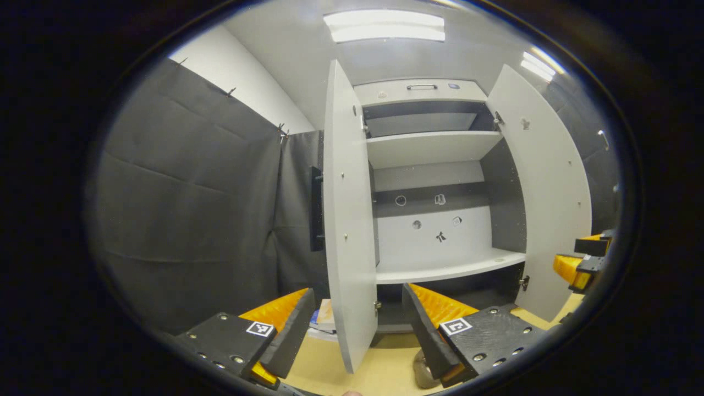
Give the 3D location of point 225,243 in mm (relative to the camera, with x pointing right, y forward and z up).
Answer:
(-685, 733, -260)

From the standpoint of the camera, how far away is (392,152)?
61.3 cm

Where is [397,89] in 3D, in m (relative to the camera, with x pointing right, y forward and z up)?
(0.165, 0.525, 0.472)

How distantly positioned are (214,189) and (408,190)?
0.97 meters

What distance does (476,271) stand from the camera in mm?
374

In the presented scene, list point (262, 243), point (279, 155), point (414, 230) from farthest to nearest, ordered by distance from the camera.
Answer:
point (279, 155)
point (262, 243)
point (414, 230)

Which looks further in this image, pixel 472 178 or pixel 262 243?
pixel 262 243

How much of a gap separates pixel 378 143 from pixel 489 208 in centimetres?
56.4

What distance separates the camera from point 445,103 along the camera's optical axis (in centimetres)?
49.0

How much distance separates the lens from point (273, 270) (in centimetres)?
98.6

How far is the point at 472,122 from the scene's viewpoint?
560 mm

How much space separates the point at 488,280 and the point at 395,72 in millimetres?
1891

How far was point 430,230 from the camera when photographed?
667mm

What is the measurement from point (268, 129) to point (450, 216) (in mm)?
1404

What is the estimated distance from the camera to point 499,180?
1.614 ft

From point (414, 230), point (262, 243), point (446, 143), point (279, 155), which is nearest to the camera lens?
point (446, 143)

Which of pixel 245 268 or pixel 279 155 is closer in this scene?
pixel 245 268

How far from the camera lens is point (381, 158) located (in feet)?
2.19

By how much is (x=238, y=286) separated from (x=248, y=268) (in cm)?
14.5

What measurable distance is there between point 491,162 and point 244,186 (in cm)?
128.6

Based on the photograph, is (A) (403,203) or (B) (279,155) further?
(B) (279,155)

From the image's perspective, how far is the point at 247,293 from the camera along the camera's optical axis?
0.75 meters

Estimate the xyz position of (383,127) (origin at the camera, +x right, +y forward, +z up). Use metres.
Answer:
(0.137, 0.748, 0.387)
